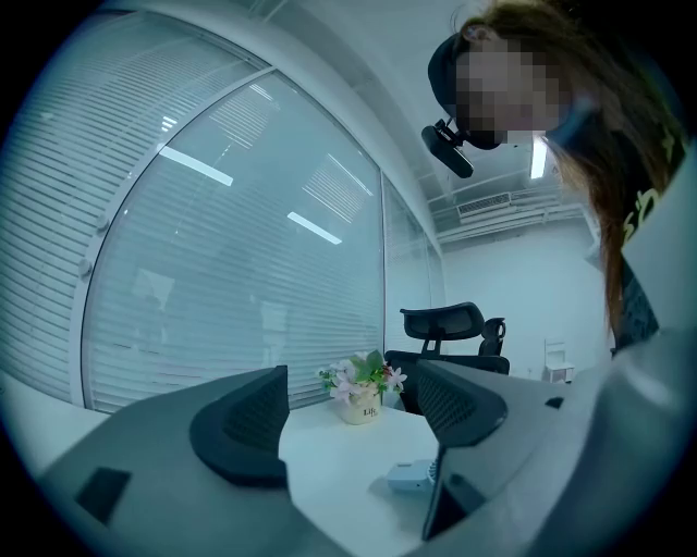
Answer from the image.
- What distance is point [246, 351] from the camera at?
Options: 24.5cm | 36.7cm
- 36.7cm
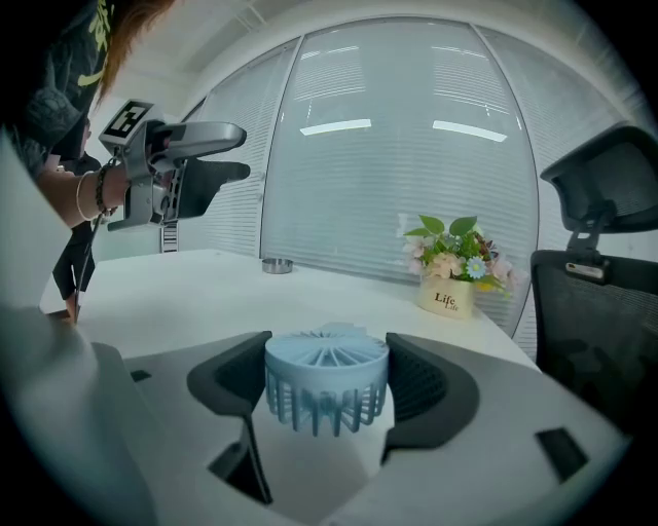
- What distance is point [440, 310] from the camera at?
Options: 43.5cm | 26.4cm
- 26.4cm
